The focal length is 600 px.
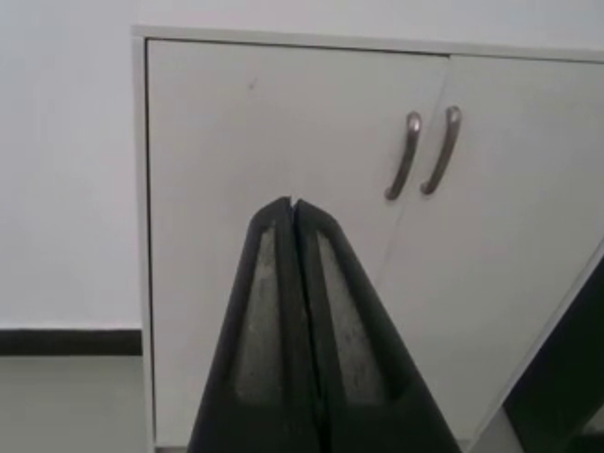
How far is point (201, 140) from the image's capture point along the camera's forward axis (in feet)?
1.501

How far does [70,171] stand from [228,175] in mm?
366

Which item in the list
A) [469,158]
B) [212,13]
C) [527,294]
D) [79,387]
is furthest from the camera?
[79,387]

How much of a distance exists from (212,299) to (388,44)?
0.289 meters

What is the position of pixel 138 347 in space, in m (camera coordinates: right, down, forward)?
(-0.280, 0.206, 0.994)

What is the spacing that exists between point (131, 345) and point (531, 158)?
27.93 inches

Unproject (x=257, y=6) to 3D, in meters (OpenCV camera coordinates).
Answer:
(-0.034, -0.163, 0.445)

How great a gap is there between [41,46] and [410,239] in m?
0.454

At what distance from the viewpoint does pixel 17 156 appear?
2.399 feet

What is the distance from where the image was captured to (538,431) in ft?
3.192

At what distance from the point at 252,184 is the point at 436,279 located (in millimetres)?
237

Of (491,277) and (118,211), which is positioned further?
(118,211)

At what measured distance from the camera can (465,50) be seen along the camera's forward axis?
0.454 m

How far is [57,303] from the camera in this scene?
0.911 metres

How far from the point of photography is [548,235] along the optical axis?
0.609 metres

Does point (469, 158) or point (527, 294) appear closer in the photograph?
point (469, 158)

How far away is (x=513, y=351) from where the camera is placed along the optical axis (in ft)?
2.412

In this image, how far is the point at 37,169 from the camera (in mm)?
747

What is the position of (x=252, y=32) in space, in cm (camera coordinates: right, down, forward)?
(-3.5, -13.3, 40.9)

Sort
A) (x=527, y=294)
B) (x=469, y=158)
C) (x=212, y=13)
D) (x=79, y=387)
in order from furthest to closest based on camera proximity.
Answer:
(x=79, y=387) → (x=527, y=294) → (x=469, y=158) → (x=212, y=13)

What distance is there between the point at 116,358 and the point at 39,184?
366 millimetres

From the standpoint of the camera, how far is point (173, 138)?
451 mm
